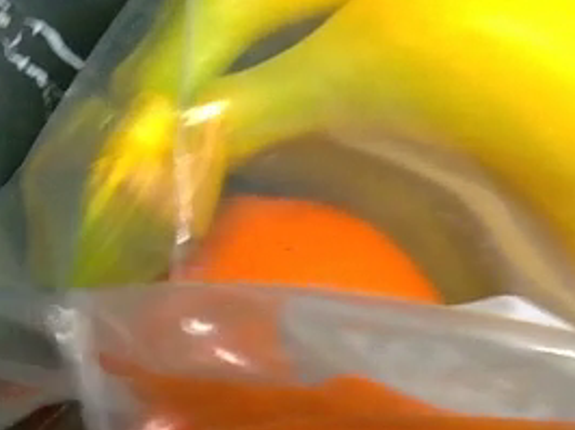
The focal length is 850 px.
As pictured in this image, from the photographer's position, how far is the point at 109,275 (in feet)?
0.49

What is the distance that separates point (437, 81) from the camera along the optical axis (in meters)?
0.16

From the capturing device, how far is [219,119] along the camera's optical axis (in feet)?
0.52

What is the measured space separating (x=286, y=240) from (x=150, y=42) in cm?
4.5

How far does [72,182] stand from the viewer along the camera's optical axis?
6.27 inches

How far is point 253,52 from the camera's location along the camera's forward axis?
16.4 centimetres

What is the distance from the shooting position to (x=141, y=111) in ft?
0.50

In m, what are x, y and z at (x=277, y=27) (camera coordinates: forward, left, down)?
(0.163, 0.002, -0.035)

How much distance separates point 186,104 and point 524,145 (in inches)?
2.49

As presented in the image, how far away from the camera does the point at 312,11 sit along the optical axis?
0.537 feet

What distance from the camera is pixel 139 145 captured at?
0.15 metres

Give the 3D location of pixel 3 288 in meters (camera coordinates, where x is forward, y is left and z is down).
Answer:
(0.164, 0.054, 0.014)

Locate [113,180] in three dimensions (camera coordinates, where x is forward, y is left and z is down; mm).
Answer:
(149, 30, -6)

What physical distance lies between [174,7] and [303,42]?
2.5cm

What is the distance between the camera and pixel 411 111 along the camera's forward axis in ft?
0.53

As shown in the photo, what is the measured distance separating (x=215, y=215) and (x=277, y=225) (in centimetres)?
1.3

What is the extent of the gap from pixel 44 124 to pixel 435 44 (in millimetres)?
92
